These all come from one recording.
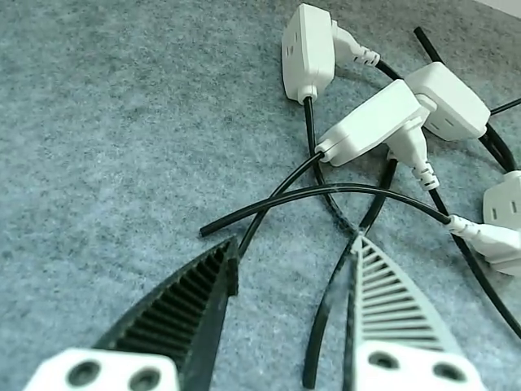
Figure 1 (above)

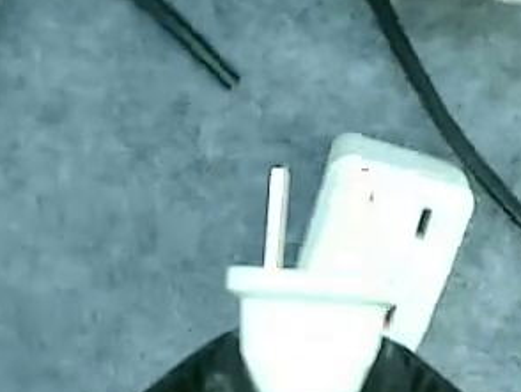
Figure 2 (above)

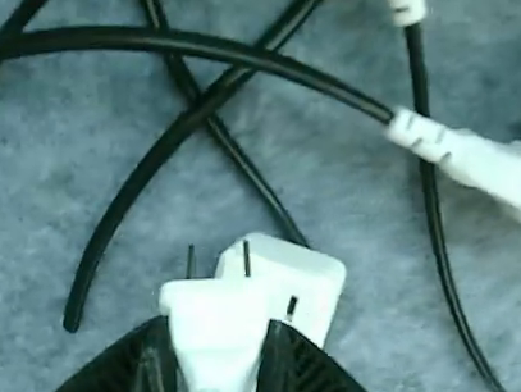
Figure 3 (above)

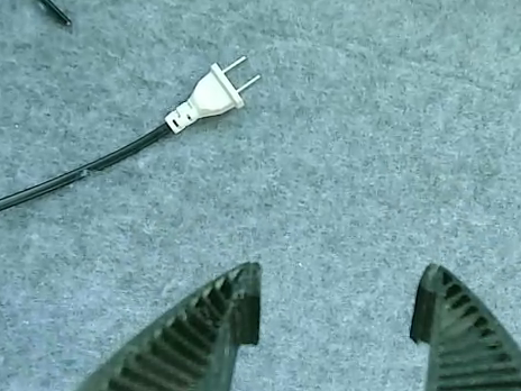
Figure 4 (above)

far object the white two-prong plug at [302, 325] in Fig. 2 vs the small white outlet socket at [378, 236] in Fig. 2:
the small white outlet socket
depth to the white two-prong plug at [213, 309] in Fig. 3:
121 mm
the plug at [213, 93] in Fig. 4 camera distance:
254 mm
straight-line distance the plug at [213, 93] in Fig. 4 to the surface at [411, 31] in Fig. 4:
121 mm
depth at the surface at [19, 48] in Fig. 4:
251 mm
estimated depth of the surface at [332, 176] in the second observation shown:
147 mm
